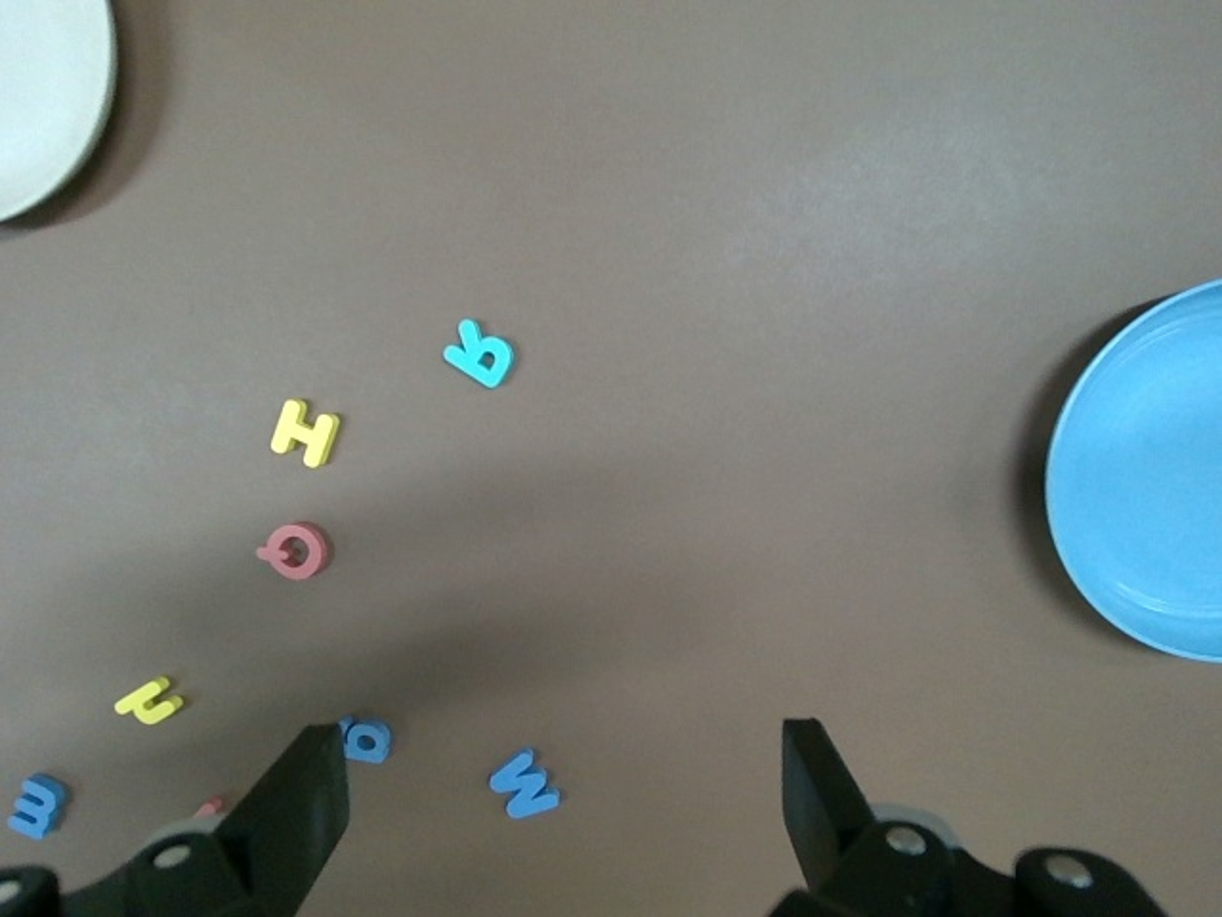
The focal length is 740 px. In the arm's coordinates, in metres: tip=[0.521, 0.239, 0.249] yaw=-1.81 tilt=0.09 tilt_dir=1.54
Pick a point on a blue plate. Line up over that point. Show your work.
Blue plate: pixel (1135, 457)
Spot straight below the gripper: (633, 507)
Offset right in the picture ≈ 0.267 m
Offset up in the picture ≈ 0.029 m
Picture right, in the arm's axes = (cos(yaw), sin(yaw)) = (cos(-1.81), sin(-1.81)) = (-0.237, -0.972)
Picture up, in the arm's axes = (-sin(yaw), cos(yaw)) = (0.972, -0.237)
Move = offset right · picture right + offset up · picture up = 0.267 · (-0.237, -0.972) + 0.029 · (0.972, -0.237) = (-0.035, -0.266) m
Target = tip + move = (0.521, 0.239) + (-0.035, -0.266) = (0.486, -0.027) m
Distance to move = √((-0.035)² + (-0.266)²) = 0.268 m
Lined up before the move (within 0.02 m)? 0.268 ≥ 0.02, so no
